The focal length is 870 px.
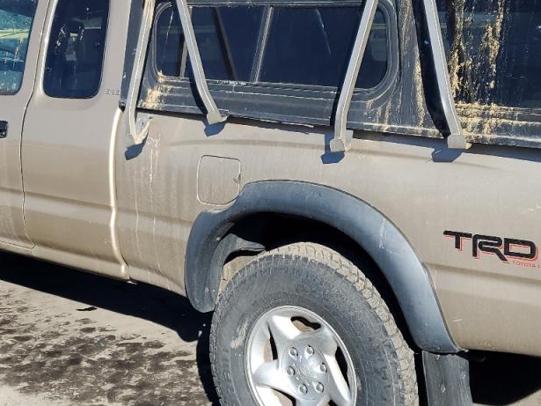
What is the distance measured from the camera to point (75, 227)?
4272 millimetres

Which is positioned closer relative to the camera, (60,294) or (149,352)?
(149,352)

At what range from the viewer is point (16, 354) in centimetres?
482

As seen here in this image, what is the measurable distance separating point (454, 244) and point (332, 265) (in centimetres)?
51

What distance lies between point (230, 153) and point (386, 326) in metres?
0.97

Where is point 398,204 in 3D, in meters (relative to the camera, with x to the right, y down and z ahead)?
(0.44, 0.01, 3.03)

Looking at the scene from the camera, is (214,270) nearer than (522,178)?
No

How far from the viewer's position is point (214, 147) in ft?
11.9

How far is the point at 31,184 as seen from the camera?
14.5 ft

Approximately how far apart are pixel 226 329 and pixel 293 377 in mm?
339

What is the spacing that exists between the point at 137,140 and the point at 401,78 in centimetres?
137

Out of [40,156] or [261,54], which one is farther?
[40,156]

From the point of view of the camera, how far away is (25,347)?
4916 mm

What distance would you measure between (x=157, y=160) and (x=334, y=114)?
980 mm

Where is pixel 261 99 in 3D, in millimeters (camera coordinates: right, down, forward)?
(-35, -414, 3503)

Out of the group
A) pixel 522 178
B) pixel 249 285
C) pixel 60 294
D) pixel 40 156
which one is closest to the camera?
pixel 522 178

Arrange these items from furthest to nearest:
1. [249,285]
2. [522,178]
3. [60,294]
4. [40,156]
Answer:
[60,294]
[40,156]
[249,285]
[522,178]

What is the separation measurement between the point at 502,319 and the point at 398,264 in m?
0.39

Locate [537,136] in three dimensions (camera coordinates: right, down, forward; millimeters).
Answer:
(833, -206, 2711)

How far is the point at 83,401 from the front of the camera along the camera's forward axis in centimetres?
422

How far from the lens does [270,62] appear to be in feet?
11.6

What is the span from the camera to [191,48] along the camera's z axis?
3.70 meters

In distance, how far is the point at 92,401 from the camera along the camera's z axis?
4.22 meters
